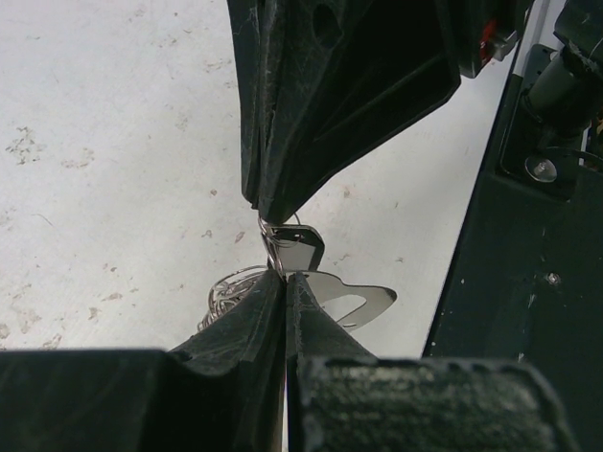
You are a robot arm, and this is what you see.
Input: depth from camera for the surface at (217, 215)
[cm] Answer in a sentence.
Output: The surface at (217, 215) sits 32.3 centimeters from the camera.
Input: Can you measure the surface at (410, 24) to the surface at (217, 215), in cm? Answer in a sentence.
Output: Measured point to point, the surface at (410, 24) and the surface at (217, 215) are 23.9 centimeters apart.
Input: Can you see whether the surface at (248, 399) or the surface at (384, 228) is farther from the camera? Answer in a sentence.
Output: Looking at the surface at (248, 399) and the surface at (384, 228), the one further back is the surface at (384, 228).
Input: Camera-to-surface at (127, 277) range, in cm? Answer in a sentence.
Output: Looking through the camera, the surface at (127, 277) is about 29.2 centimeters away.
Input: What depth does the camera see the surface at (410, 24) at, in cm? Answer in a sentence.
Output: The range from the camera to the surface at (410, 24) is 10.8 centimeters.
